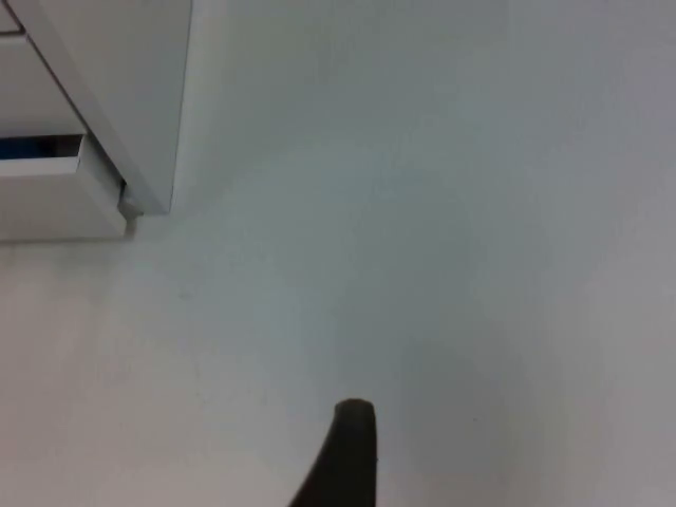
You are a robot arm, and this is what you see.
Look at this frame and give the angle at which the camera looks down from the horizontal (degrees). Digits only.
62
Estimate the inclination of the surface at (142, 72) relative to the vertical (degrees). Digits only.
0
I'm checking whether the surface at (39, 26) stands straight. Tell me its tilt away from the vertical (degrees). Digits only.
0
